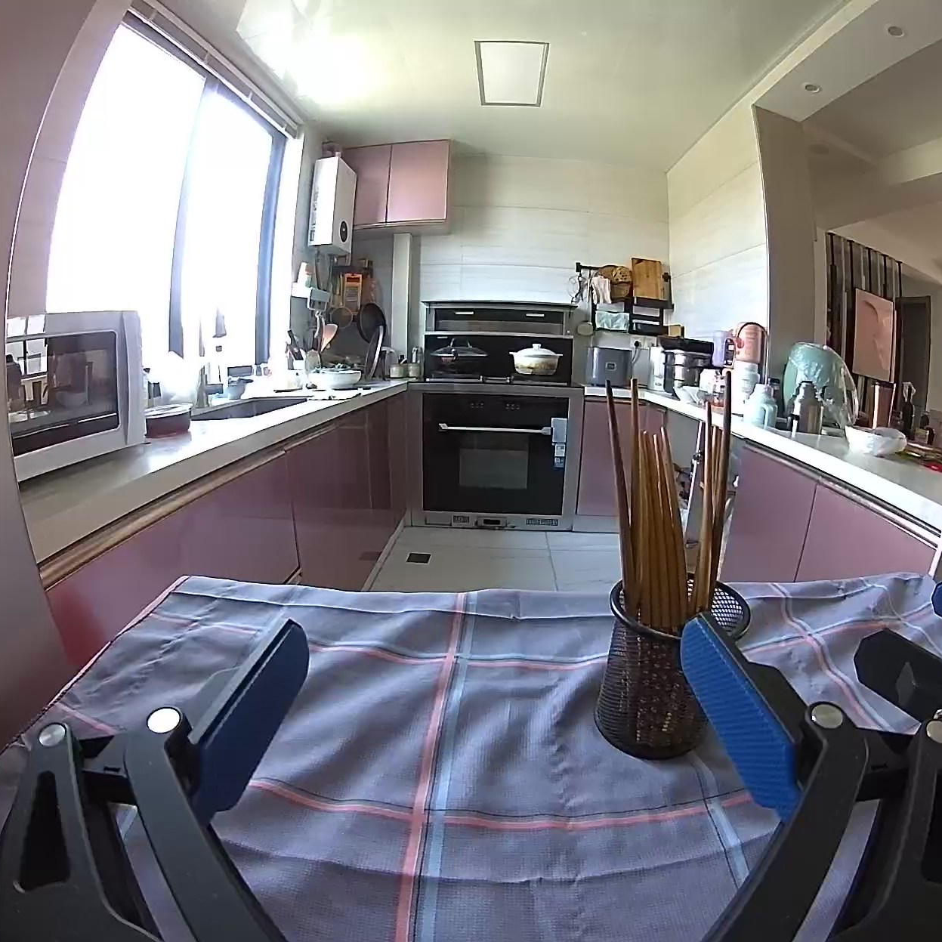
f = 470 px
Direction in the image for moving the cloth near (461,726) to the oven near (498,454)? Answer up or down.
Up
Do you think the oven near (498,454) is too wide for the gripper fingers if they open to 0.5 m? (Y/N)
Y
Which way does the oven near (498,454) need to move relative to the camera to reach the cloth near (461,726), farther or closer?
Closer
